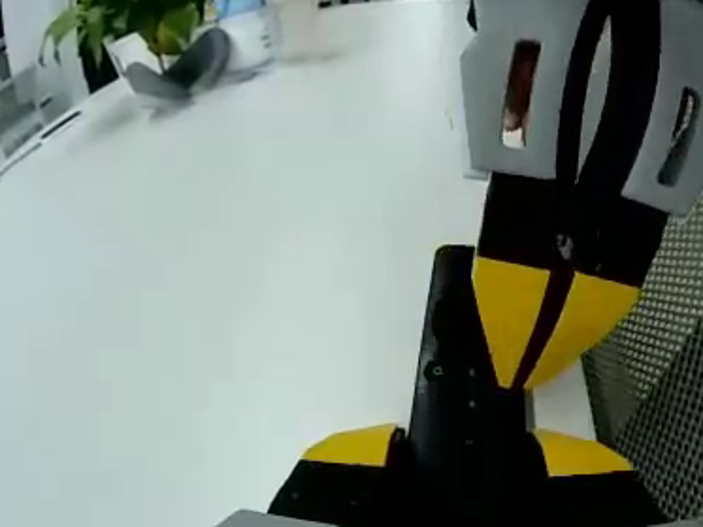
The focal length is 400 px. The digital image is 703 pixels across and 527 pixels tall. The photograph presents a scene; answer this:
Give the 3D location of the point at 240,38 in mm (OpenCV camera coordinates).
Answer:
(-199, -336, 540)

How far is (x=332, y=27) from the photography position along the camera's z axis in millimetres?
839

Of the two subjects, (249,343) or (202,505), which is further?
(249,343)

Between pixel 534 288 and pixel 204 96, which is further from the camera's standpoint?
pixel 204 96

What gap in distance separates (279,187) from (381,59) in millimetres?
346

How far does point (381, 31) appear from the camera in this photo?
28.11 inches

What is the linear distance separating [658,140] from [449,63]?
18.23 inches

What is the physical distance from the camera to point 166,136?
42.1cm

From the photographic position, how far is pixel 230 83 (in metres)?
0.546

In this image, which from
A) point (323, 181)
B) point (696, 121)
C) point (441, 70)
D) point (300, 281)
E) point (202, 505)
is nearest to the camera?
point (696, 121)

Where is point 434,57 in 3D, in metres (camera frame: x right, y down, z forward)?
(0.101, -0.285, 0.490)

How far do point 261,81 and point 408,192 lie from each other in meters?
0.385

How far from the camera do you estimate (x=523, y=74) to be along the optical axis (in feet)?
0.256

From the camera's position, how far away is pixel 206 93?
21.01 inches

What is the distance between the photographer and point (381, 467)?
87 millimetres

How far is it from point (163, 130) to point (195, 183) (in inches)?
7.79

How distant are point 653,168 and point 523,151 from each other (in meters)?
0.032

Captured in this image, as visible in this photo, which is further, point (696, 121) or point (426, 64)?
point (426, 64)

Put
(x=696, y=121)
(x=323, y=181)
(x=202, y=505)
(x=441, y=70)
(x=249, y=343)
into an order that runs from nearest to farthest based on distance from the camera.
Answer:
(x=696, y=121) → (x=202, y=505) → (x=249, y=343) → (x=323, y=181) → (x=441, y=70)

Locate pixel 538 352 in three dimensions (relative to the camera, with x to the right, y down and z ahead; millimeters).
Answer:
(50, 26, 100)

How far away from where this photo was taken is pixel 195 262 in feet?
0.753

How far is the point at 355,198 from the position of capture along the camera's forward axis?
248 mm

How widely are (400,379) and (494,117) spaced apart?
105mm
